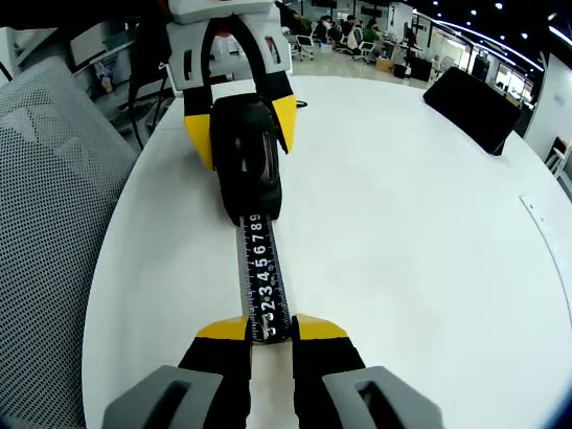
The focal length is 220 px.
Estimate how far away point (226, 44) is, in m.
0.846
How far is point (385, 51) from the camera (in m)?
3.226
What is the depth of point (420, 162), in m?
0.226
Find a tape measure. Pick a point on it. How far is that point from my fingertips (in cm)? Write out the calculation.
Where the fingertips would meet: pixel (273, 314), depth: about 12.5 cm
Tape measure: pixel (262, 277), depth: about 13.3 cm
Forward = object depth - fingertip depth = 13.3 - 12.5 = 0.8 cm
Right of the fingertips: about -0.6 cm
Down from the fingertips: about -2.2 cm
Distance = sqrt(forward^2 + right^2 + down^2) = sqrt(0.8^2 + (-0.6)^2 + (-2.2)^2) = 2.4 cm
